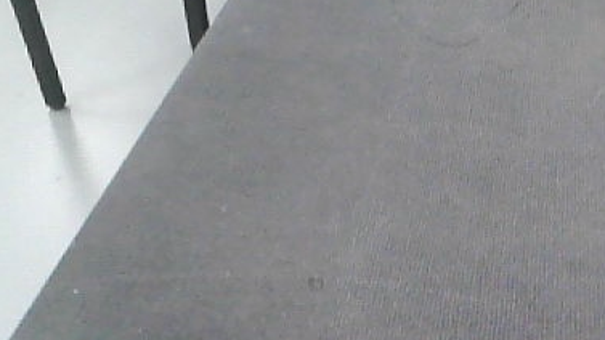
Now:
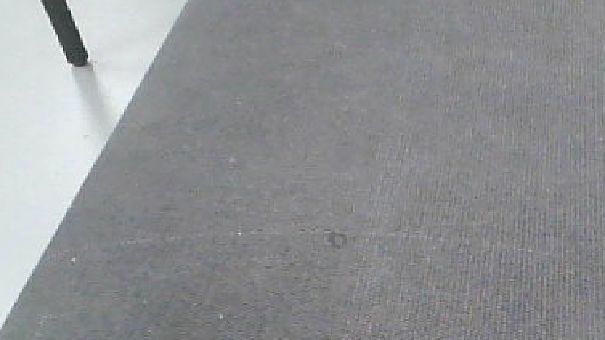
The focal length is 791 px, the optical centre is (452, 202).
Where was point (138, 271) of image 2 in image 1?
[135, 303]
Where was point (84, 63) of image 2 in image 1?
[61, 107]
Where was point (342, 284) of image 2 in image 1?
[317, 323]
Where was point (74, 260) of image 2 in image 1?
[77, 291]
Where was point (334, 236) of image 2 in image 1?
[313, 280]
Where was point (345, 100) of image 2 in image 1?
[328, 161]
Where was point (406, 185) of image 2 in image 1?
[379, 238]
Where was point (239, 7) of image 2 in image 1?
[236, 73]
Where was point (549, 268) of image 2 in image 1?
[501, 317]
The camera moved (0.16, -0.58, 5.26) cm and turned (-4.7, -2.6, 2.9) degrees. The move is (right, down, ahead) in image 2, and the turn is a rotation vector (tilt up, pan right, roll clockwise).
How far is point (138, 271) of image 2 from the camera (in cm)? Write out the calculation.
Match in image 1: (135, 303)
Lens distortion: small
Corrected for the turn = (135, 303) rotated by (4.7, 2.6, -2.9) degrees = (182, 251)
Parallax in x = 182 - 138 = 44 px
Pixels from centre = 182 - 452 = -270 px
Depth = (focal length * move right - pixels from centre * move ahead) / parallax = (791 * 0.16 - (-270) * 5.26) / 44 = (126.56 - (-1420.2)) / 44 = 1546.76 / 44 = 35.2 cm
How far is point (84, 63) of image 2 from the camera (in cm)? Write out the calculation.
Match in image 1: (61, 107)
Lens distortion: small
Corrected for the turn = (61, 107) rotated by (4.7, 2.6, -2.9) degrees = (94, 62)
Parallax in x = 94 - 84 = 10 px
Pixels from centre = 94 - 452 = -358 px
Depth = (focal length * move right - pixels from centre * move ahead) / parallax = (791 * 0.16 - (-358) * 5.26) / 10 = (126.56 - (-1883.08)) / 10 = 2009.64 / 10 = 201.0 cm
